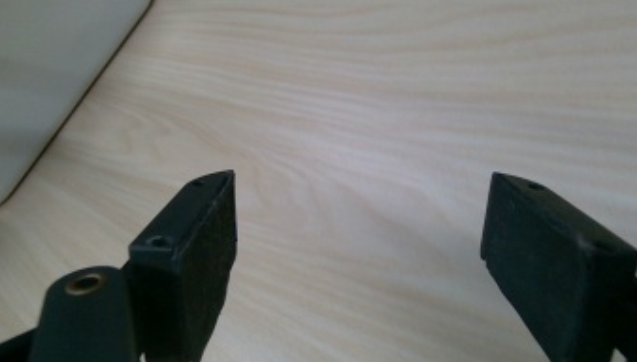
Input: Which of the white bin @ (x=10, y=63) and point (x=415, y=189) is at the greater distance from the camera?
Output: white bin @ (x=10, y=63)
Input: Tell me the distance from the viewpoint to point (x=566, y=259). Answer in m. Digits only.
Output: 0.070
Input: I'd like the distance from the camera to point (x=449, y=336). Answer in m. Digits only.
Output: 0.154
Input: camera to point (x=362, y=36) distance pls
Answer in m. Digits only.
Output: 0.242
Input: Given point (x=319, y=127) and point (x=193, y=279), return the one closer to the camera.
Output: point (x=193, y=279)
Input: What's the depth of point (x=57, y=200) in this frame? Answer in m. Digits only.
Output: 0.315
